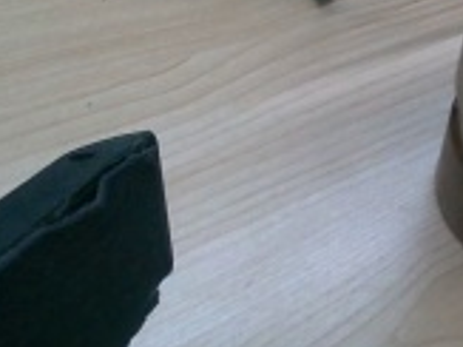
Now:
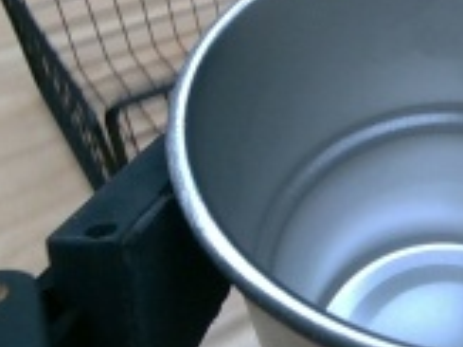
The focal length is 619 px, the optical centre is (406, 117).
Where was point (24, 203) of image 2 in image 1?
out of view
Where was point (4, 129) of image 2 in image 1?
out of view
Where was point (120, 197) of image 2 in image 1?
on the gripper
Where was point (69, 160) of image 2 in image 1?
out of view
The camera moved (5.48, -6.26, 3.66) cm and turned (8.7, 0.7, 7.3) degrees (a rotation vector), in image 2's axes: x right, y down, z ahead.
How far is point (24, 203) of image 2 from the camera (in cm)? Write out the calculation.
Match in image 1: out of view, so can't triangulate
Depth: about 25.3 cm
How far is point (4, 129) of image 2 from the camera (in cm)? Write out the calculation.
Match in image 1: out of view, so can't triangulate
Depth: about 28.7 cm
